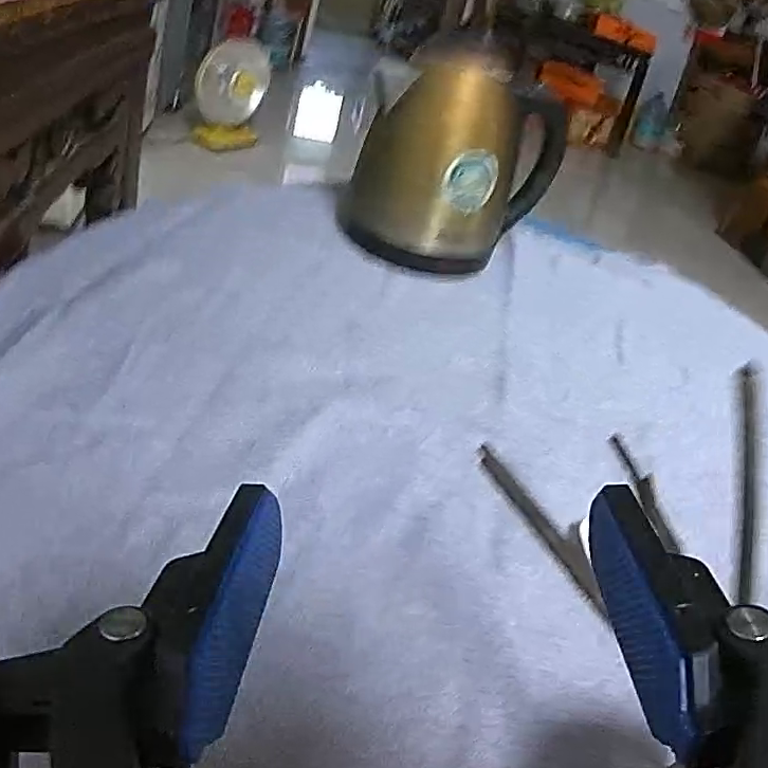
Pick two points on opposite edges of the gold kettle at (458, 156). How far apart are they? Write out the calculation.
Actual size ≈ 20.5 cm
Endpoints: (389, 262), (509, 80)
Size in pixels = √((509 - 389)² + (262 - 80)²) = 218 px
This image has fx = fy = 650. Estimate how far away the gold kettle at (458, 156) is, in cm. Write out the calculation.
Depth = focal length · actual size / size in pixels = 650 · 20.5 / 218 = 61.1 cm
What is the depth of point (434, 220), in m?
0.584
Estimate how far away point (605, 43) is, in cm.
377.1
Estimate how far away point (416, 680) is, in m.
0.271
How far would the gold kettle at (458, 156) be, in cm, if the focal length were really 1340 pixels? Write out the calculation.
Depth = focal length · actual size / size in pixels = 1340 · 20.5 / 218 = 126.0 cm
